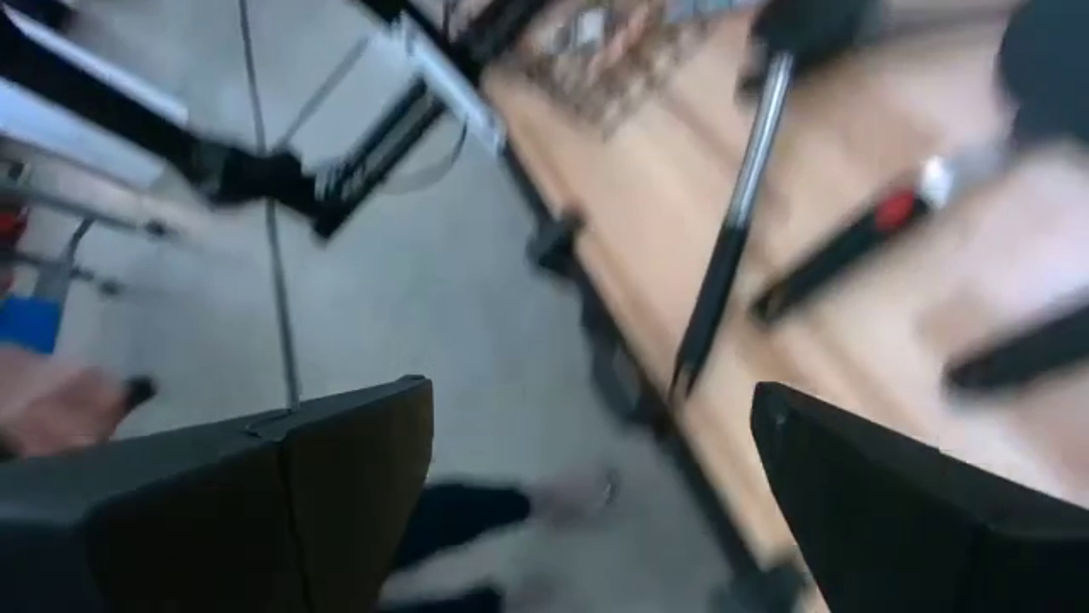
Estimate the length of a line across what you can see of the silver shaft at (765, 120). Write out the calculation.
Real size ≈ 12.1 cm
Edges: (736, 225), (785, 53)
Size in pixels = √((785 − 736)² + (225 − 53)²) = 179 px
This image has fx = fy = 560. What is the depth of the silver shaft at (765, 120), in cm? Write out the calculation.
Distance = focal length × real size / size in pixels = 560 × 12.1 / 179 = 37.9 cm
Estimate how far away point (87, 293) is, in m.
3.87
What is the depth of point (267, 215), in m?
2.92
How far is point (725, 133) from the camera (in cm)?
42.2
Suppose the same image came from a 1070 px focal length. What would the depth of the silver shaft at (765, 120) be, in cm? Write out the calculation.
Distance = focal length × real size / size in pixels = 1070 × 12.1 / 179 = 72.3 cm
